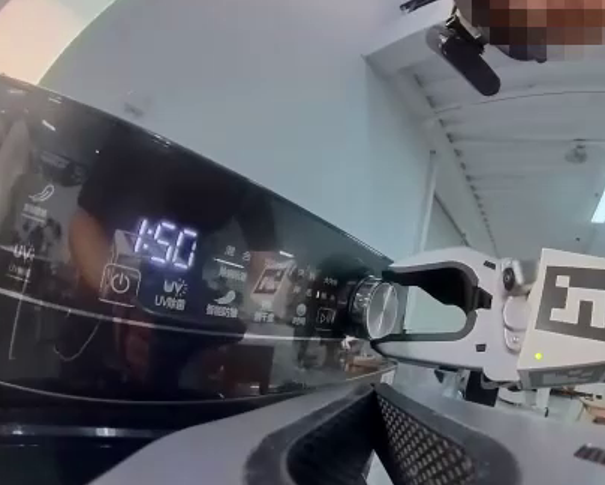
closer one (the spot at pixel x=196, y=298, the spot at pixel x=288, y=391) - The spot at pixel x=196, y=298.
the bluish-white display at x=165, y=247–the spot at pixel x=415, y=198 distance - 6.7 feet.
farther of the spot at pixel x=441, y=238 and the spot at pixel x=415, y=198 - The spot at pixel x=441, y=238.
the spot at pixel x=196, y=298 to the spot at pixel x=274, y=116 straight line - 3.6 feet.
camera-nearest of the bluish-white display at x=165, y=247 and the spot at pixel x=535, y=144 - The bluish-white display at x=165, y=247.
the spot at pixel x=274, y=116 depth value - 3.4 feet.
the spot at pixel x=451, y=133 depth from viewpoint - 6.4 feet.
